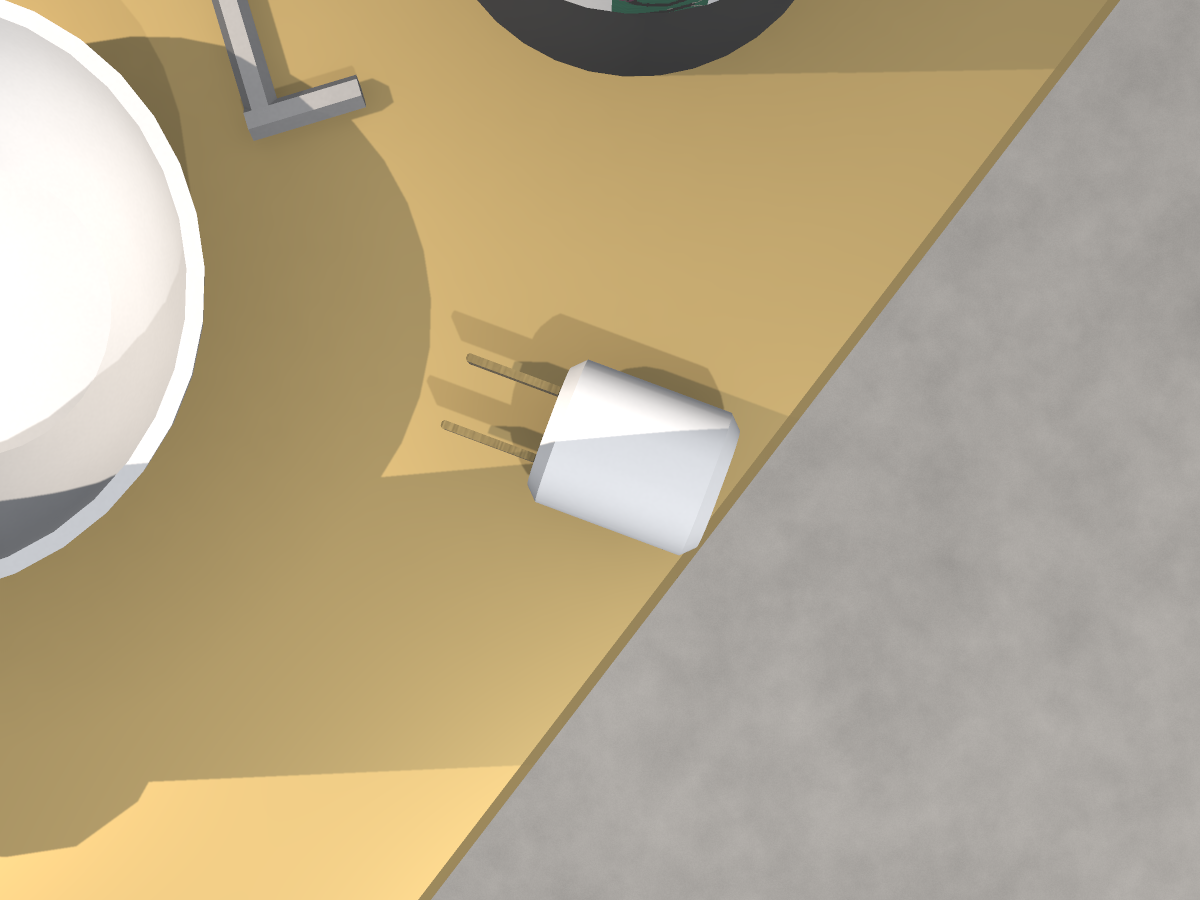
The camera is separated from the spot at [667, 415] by 29.6 cm.
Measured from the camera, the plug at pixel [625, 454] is 29.4 cm away.
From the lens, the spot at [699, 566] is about 109.9 cm away.
